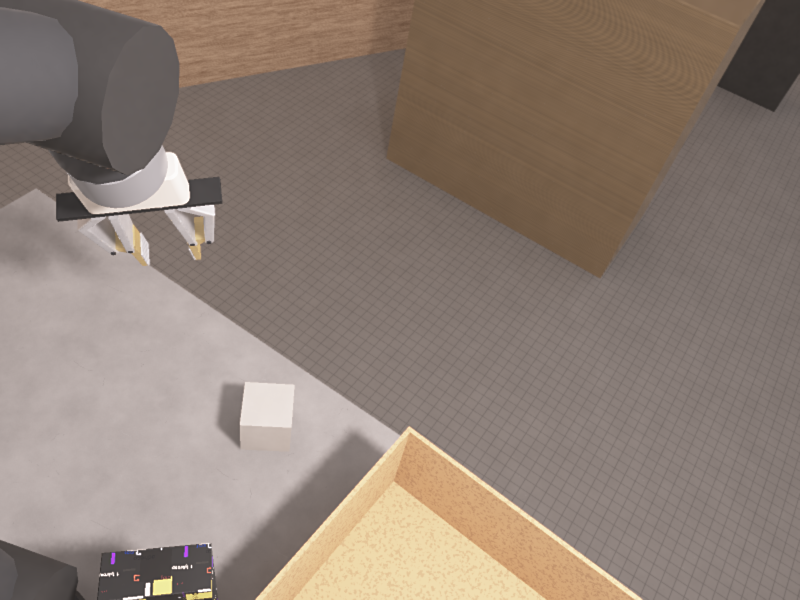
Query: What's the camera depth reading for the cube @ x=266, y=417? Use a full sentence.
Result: The photo places the cube @ x=266, y=417 at a depth of 0.81 metres.
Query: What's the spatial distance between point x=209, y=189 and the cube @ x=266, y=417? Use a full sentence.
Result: The distance of point x=209, y=189 from the cube @ x=266, y=417 is about 0.31 metres.
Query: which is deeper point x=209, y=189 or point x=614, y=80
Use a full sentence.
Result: Of point x=209, y=189 and point x=614, y=80, the more distant from the viewpoint is point x=614, y=80.
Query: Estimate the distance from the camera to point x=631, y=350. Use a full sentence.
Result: Along the camera's viewing axis, point x=631, y=350 is 2.23 metres out.
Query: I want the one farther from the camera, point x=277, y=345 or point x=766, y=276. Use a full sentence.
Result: Comparing point x=766, y=276 and point x=277, y=345, the more distant object is point x=766, y=276.
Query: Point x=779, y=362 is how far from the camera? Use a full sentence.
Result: The z-distance from the camera to point x=779, y=362 is 2.30 metres.
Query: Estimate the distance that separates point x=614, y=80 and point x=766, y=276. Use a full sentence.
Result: Measured in 3D, the distance from point x=614, y=80 to point x=766, y=276 is 1.06 metres.
